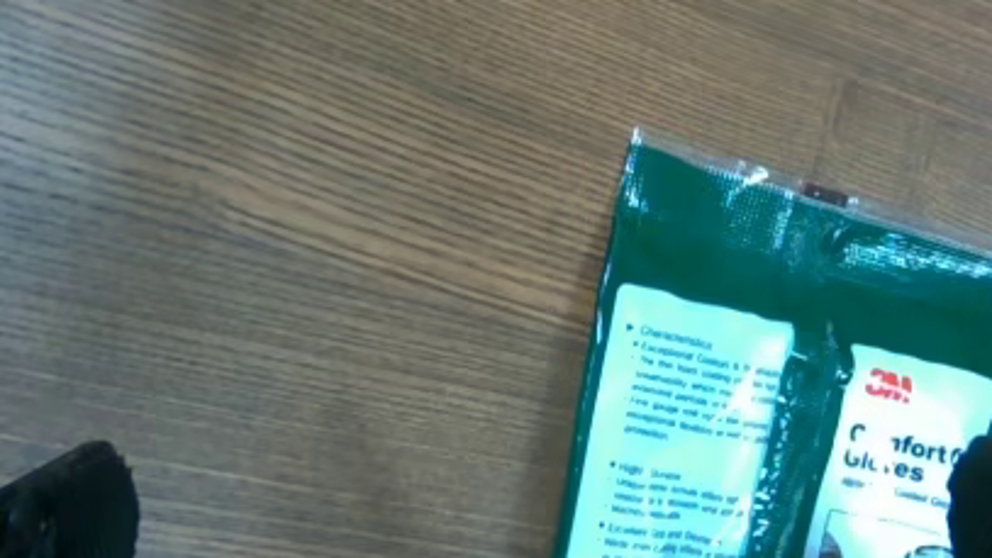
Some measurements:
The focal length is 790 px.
(1) Without any mirroring error, which side of the gripper does the green plastic glove packet at <798, 366> show up on in the camera image, left or right? Format: JSON
Solution: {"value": "right"}
(2) Is nudging the green plastic glove packet at <798, 366> to the left in the camera frame the way to close the gap between it and the gripper? Format: JSON
Solution: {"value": "yes"}
